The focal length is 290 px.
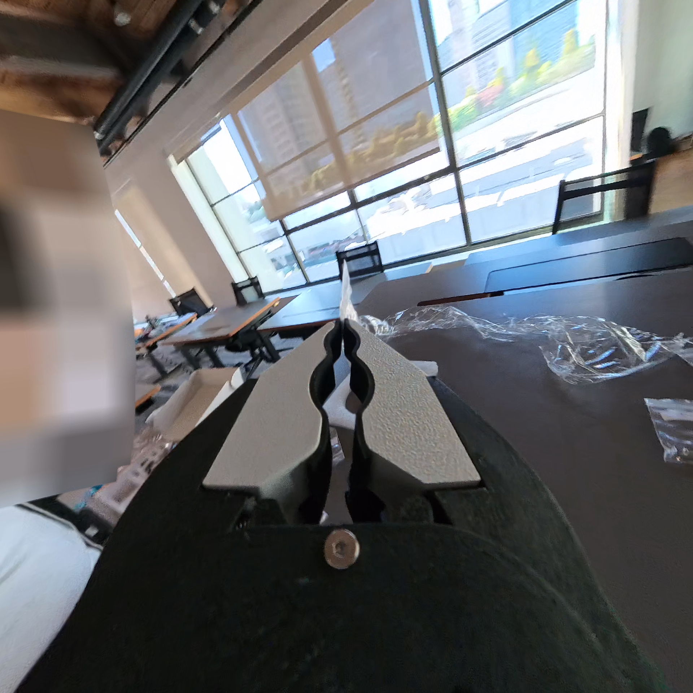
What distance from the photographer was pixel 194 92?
134.67 inches

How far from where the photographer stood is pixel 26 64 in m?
2.272

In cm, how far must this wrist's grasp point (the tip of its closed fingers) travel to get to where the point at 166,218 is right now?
591.4

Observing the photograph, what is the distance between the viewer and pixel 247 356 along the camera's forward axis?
399.5 cm

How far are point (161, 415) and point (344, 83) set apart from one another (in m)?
3.557

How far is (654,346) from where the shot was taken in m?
0.275

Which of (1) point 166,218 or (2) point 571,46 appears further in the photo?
(1) point 166,218

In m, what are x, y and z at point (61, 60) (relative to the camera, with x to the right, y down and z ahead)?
(-2.365, -2.377, 2.413)

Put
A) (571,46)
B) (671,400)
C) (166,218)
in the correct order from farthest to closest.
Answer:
(166,218)
(571,46)
(671,400)

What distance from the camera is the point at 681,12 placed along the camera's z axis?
1.675m

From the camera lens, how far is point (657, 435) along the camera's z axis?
0.212 metres

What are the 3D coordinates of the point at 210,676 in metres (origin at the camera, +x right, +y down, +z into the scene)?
(-0.018, 0.043, 0.038)

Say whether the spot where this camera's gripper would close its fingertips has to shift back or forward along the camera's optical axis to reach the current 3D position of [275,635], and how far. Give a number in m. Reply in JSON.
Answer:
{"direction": "back", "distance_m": 0.112}

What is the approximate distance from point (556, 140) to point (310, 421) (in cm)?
366.3

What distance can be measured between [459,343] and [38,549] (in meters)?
0.521

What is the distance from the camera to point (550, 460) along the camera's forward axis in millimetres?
224

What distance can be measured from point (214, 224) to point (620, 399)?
214.82 inches

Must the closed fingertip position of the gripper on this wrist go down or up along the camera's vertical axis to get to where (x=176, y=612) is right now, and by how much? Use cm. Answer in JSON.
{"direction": "down", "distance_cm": 5.3}

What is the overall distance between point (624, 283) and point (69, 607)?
73.0 centimetres

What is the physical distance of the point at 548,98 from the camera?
2478 mm

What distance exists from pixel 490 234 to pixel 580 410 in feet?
11.667

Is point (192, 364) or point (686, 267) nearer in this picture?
point (686, 267)

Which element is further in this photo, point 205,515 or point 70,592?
point 70,592

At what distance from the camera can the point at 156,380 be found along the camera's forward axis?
14.852ft

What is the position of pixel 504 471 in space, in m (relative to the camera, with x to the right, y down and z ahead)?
(0.036, 0.029, 0.067)

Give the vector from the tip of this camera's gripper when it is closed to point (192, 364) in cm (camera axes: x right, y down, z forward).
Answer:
(-204.1, 25.4, 369.5)

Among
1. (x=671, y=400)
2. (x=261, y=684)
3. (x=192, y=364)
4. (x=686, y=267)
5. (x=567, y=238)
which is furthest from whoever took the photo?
(x=192, y=364)
